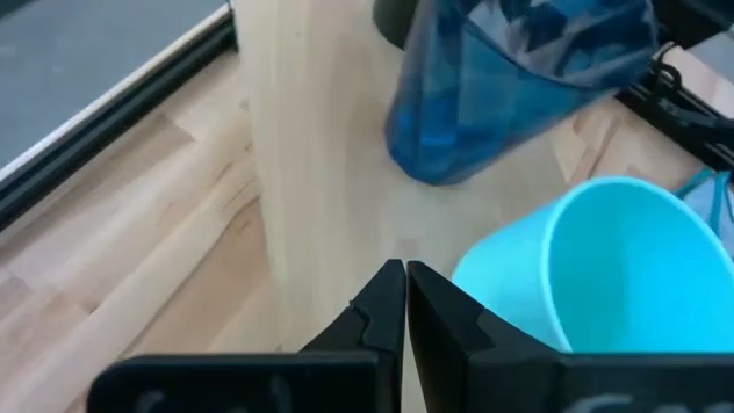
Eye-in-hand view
The range from the camera to the teal mug at (601,270) is 17.0 cm.
The camera is separated from the blue tumbler at (506,78) by 13.6 cm.
The photo places the surface at (493,379) at a depth of 4.9 cm.
